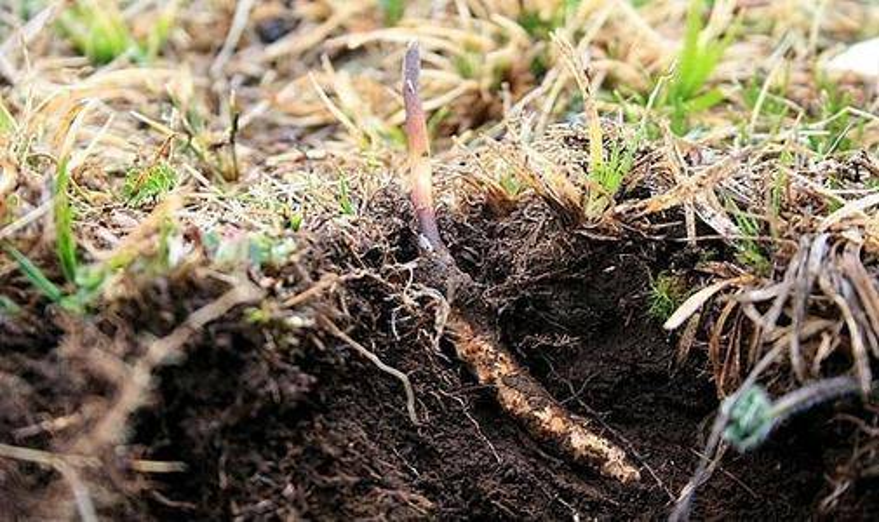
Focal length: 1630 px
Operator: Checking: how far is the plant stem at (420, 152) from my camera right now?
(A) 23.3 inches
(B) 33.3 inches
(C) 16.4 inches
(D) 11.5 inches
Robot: D
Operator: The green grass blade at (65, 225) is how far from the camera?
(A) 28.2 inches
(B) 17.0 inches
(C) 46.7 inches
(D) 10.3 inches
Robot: D
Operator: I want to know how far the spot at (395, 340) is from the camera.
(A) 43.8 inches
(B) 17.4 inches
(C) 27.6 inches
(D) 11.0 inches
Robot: D
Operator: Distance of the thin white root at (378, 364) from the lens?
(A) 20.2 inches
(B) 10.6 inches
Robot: B
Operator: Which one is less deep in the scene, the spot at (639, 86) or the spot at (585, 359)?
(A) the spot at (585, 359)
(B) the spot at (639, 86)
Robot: A
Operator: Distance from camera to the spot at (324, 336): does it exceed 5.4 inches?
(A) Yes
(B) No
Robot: A
